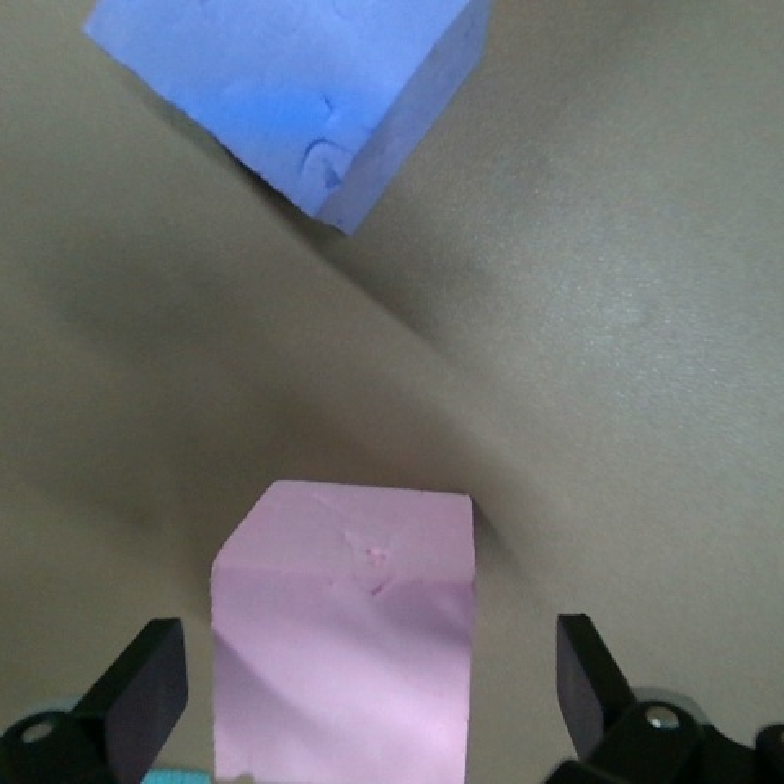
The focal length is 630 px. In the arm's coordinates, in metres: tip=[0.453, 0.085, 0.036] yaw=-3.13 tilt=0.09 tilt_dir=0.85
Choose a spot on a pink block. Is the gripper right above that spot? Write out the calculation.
Pink block: pixel (342, 587)
Going straight down, the gripper lands at: (372, 624)
Gap right in the picture ≈ -0.004 m
Gap up in the picture ≈ 0.022 m
Picture right, in the arm's axes = (cos(yaw), sin(yaw)) = (cos(-3.13), sin(-3.13)) = (-1.000, -0.012)
Picture up, in the arm's axes = (-sin(yaw), cos(yaw)) = (0.012, -1.000)
Move = gap right · picture right + gap up · picture up = -0.004 · (-1.000, -0.012) + 0.022 · (0.012, -1.000) = (0.004, -0.022) m
New position = tip + move = (0.453, 0.085) + (0.004, -0.022) = (0.457, 0.063) m
Distance to move = √(0.004² + (-0.022)²) = 0.022 m
Lined up (within 0.02 m)? 0.022 ≥ 0.02, so no
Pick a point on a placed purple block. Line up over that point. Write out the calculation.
Placed purple block: pixel (320, 90)
Going straight down, the gripper lands at: (372, 624)
Gap right in the picture ≈ -0.006 m
Gap up in the picture ≈ 0.127 m
Picture right, in the arm's axes = (cos(yaw), sin(yaw)) = (cos(-3.13), sin(-3.13)) = (-1.000, -0.012)
Picture up, in the arm's axes = (-sin(yaw), cos(yaw)) = (0.012, -1.000)
Move = gap right · picture right + gap up · picture up = -0.006 · (-1.000, -0.012) + 0.127 · (0.012, -1.000) = (0.008, -0.127) m
New position = tip + move = (0.453, 0.085) + (0.008, -0.127) = (0.461, -0.042) m
Distance to move = √(0.008² + (-0.127)²) = 0.127 m
Lined up already (within 0.02 m)? 0.127 ≥ 0.02, so no
